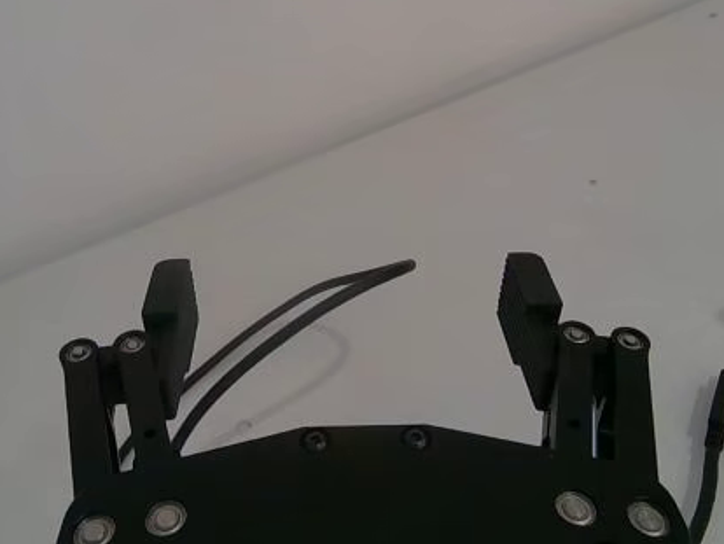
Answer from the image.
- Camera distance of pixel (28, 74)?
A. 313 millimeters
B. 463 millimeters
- B.
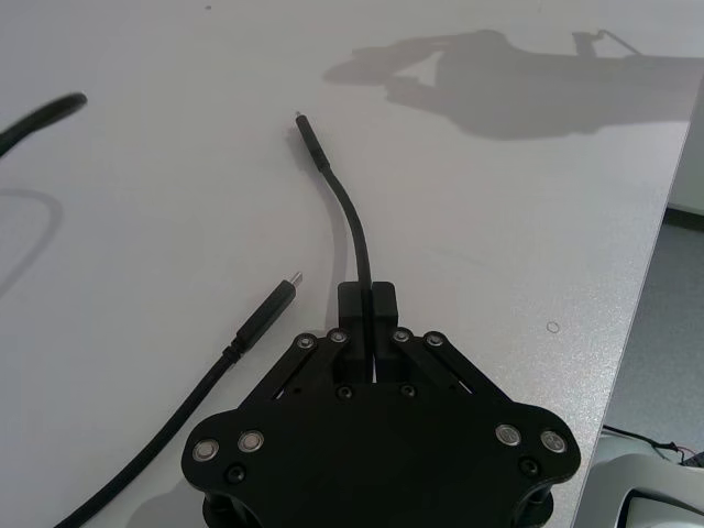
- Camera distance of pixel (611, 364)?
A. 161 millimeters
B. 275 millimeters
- A.
